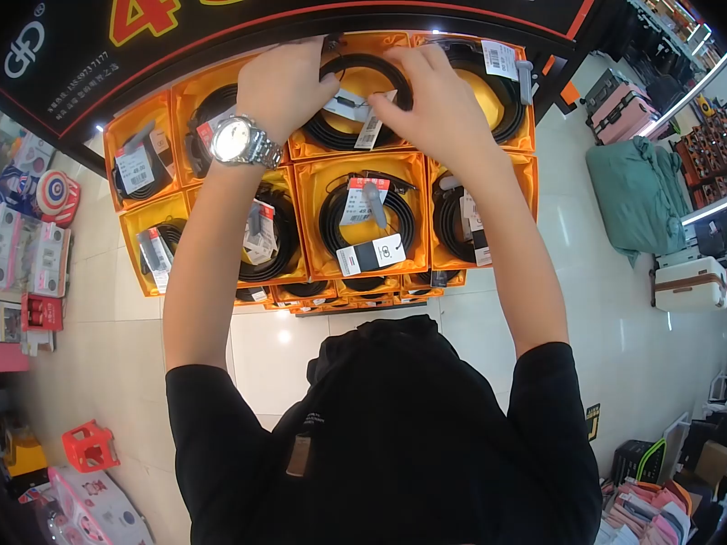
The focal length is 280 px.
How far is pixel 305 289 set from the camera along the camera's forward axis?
0.651 metres

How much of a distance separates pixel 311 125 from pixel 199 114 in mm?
150

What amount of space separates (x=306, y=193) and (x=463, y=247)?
0.207 metres

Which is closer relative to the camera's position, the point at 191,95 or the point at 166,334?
the point at 166,334

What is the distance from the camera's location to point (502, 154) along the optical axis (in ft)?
0.700

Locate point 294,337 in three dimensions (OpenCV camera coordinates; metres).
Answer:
(-1.089, 1.018, 4.277)

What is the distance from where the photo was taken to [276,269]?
35.6cm

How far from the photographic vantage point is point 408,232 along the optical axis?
344 mm

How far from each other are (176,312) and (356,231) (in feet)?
0.799

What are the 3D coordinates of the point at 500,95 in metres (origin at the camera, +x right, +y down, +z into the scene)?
(0.180, -0.237, 0.284)

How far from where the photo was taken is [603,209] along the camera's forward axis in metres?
1.487

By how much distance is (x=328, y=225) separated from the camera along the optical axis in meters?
0.333

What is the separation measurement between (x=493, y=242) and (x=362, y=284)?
0.404 metres

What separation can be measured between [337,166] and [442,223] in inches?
6.09

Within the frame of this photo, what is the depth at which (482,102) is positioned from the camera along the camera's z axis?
0.981 feet

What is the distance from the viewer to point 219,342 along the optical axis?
9.86 inches

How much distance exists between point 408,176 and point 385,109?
0.127 metres

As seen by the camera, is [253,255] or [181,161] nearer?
[181,161]

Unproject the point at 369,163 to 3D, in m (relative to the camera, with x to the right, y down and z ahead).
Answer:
(0.009, -0.146, 0.355)

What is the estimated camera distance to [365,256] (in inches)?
13.50

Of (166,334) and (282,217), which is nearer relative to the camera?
(166,334)
